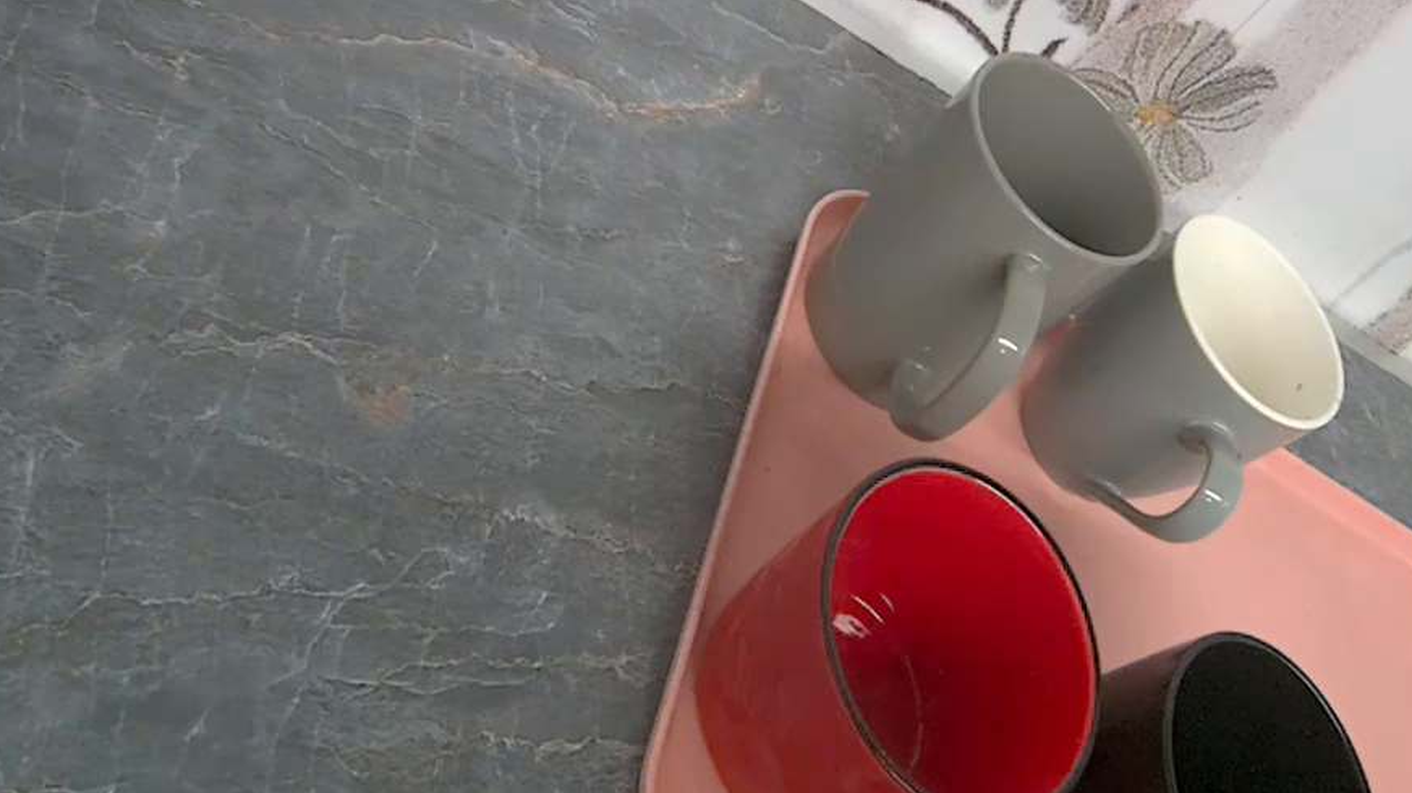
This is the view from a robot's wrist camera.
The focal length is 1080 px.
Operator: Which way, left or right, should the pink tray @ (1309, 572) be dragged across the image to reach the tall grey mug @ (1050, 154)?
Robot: left
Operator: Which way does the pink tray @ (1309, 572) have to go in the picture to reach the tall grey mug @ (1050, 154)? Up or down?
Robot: up
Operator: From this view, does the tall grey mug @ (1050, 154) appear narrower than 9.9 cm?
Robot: Yes
